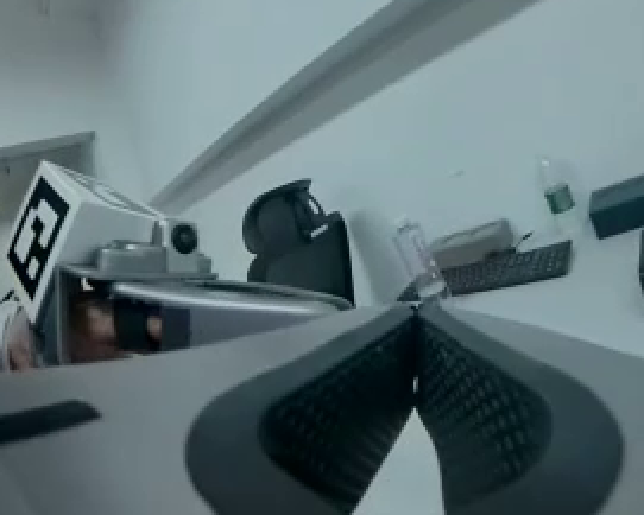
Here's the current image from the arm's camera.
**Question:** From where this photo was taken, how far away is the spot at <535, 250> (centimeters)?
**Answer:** Roughly 72.9 centimeters from the viewpoint.

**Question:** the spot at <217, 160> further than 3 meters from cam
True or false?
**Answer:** false

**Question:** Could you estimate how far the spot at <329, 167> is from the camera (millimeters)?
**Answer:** It's 1319 millimeters away.

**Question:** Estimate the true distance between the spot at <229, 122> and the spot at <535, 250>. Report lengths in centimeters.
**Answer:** Looks like 123.2 centimeters.

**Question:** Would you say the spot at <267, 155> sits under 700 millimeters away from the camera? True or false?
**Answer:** false

